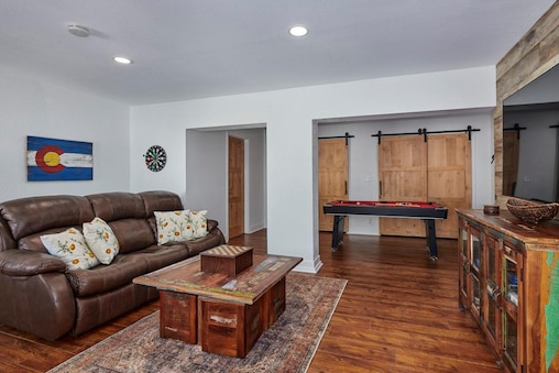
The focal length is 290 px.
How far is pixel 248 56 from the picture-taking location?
2.88 metres

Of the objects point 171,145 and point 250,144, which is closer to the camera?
point 171,145

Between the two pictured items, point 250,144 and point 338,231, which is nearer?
point 338,231

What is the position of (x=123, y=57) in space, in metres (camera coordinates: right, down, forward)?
(-1.57, -1.31, 2.99)

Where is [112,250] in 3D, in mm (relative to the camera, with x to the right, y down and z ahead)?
(-1649, 629, 2992)

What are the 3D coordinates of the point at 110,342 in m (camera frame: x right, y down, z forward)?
(-1.27, 1.18, 2.29)

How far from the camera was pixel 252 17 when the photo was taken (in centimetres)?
214

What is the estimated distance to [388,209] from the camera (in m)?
4.39

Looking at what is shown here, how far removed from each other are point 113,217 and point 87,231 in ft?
1.87

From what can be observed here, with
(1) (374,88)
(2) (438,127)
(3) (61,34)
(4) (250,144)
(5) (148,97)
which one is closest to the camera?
(3) (61,34)

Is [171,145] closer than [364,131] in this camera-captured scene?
Yes

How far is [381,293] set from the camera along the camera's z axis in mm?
3094

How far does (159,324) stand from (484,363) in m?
2.48

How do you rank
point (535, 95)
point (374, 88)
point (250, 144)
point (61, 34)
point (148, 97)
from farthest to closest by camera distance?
point (250, 144)
point (148, 97)
point (374, 88)
point (61, 34)
point (535, 95)

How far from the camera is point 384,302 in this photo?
9.47 feet

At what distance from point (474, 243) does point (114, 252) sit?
329 centimetres

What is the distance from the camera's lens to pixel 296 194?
399 centimetres

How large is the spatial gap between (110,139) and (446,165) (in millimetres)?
5931

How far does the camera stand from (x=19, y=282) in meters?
2.38

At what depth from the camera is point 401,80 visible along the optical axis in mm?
3375

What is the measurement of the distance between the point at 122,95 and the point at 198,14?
9.33ft

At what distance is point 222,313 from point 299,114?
271 cm

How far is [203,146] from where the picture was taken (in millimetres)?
5173
